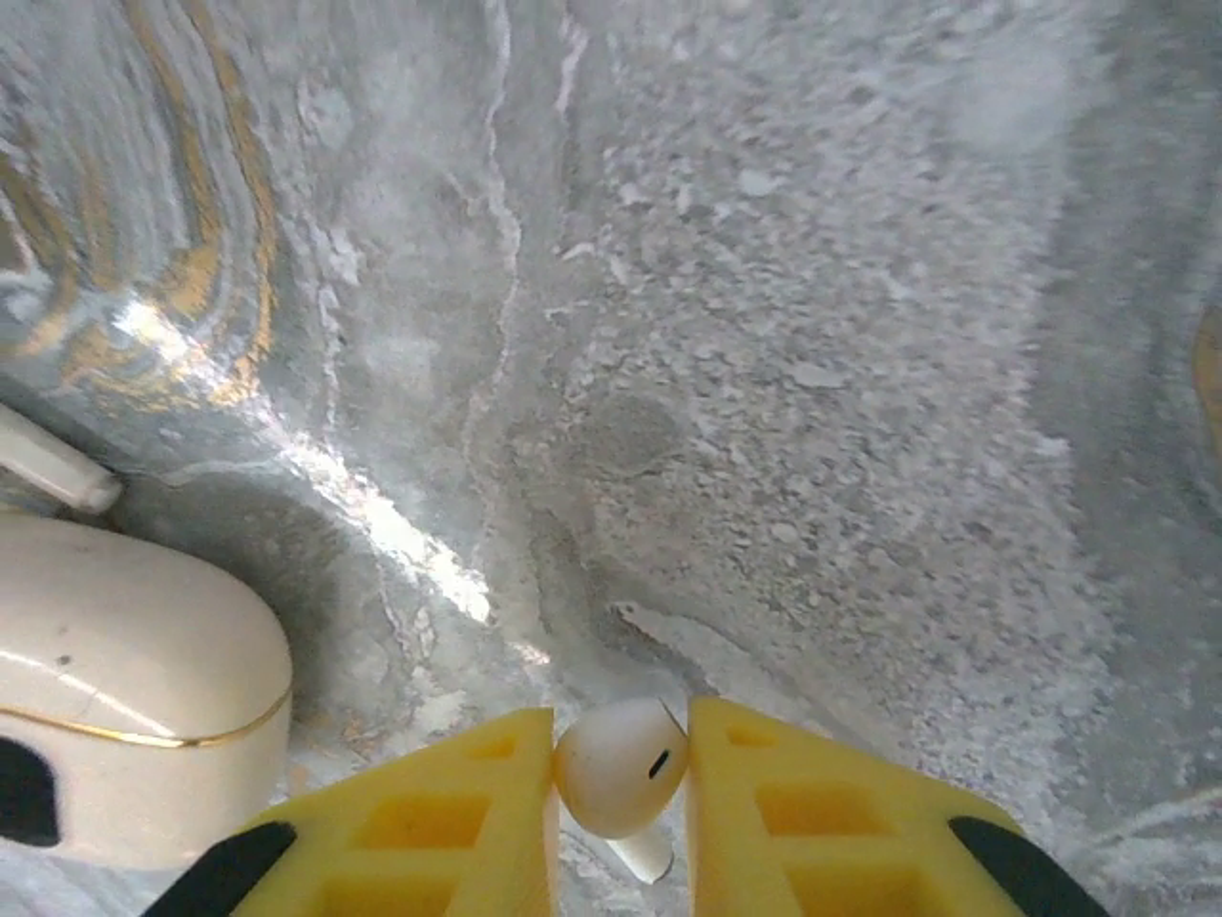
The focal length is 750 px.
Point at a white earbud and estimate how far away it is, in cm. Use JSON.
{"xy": [621, 759], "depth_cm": 8.3}
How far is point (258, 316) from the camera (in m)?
0.092
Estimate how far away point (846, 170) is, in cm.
8.0
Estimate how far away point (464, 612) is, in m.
0.104
